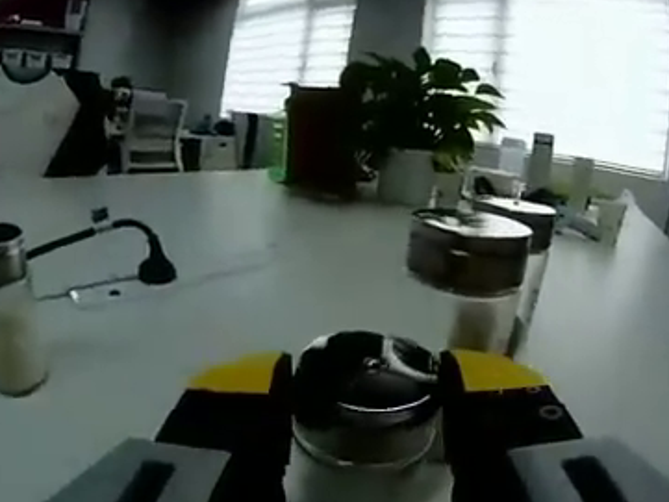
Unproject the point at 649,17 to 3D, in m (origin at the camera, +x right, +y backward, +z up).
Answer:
(1.870, -1.422, 1.298)

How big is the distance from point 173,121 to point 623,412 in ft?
9.697

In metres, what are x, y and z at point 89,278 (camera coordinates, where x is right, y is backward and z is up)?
(-0.232, -0.319, -0.036)

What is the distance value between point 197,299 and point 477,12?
2.659 metres

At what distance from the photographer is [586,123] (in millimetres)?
1877

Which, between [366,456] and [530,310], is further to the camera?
[530,310]

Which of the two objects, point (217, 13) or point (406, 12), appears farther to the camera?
point (217, 13)

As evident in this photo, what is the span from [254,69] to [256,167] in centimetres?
249.7

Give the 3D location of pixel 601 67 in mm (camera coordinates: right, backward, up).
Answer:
(1585, -1723, 1031)

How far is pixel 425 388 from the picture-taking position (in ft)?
0.329

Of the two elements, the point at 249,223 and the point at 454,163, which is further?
the point at 454,163

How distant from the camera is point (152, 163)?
254.9 centimetres

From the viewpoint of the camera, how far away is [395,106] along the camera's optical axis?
80.7 cm

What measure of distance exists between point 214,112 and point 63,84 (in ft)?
11.816

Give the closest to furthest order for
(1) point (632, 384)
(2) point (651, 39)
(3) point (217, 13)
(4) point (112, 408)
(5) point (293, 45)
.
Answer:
(4) point (112, 408), (1) point (632, 384), (2) point (651, 39), (5) point (293, 45), (3) point (217, 13)

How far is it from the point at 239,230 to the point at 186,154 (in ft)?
8.526

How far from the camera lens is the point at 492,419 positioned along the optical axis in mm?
75

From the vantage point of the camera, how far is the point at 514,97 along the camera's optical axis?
2129 millimetres

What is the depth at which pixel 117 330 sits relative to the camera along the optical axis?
0.832 feet

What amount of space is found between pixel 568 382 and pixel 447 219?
18.2 centimetres

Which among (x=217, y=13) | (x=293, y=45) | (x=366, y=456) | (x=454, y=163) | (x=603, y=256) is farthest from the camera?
(x=217, y=13)

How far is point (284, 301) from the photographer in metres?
0.350

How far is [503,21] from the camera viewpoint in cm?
203.8
